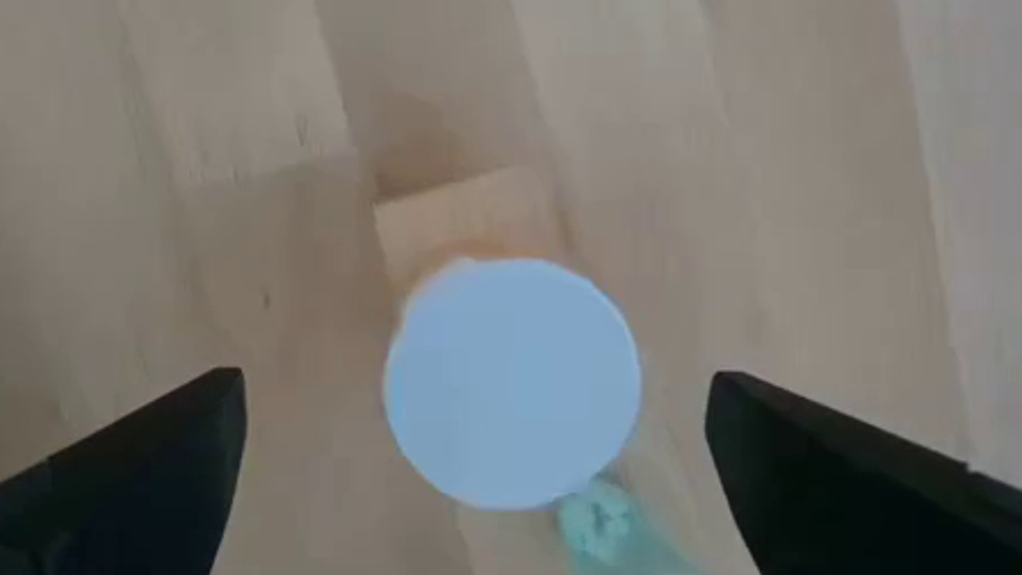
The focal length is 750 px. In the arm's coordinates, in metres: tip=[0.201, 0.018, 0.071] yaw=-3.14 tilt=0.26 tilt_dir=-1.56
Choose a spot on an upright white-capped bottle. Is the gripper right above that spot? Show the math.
Upright white-capped bottle: at (512, 379)
Going straight down, the gripper lands at: (469, 379)
Offset right in the image ≈ 0.007 m
Offset up in the image ≈ 0.000 m
Image right, in the arm's axes = (cos(yaw), sin(yaw)) = (cos(-3.14), sin(-3.14)) = (-1.000, -0.002)
Image up, in the arm's axes = (-sin(yaw), cos(yaw)) = (0.002, -1.000)
Move = offset right × image right + offset up × image up = 0.007 × (-1.000, -0.002) + 0.000 × (0.002, -1.000) = (-0.007, 0.000) m
Target = tip + move = (0.201, 0.018) + (-0.007, 0.000) = (0.194, 0.018) m
Length of the move = √((-0.007)² + 0.000²) = 0.007 m
Lined up (within 0.02 m)? 0.007 < 0.02, so yes
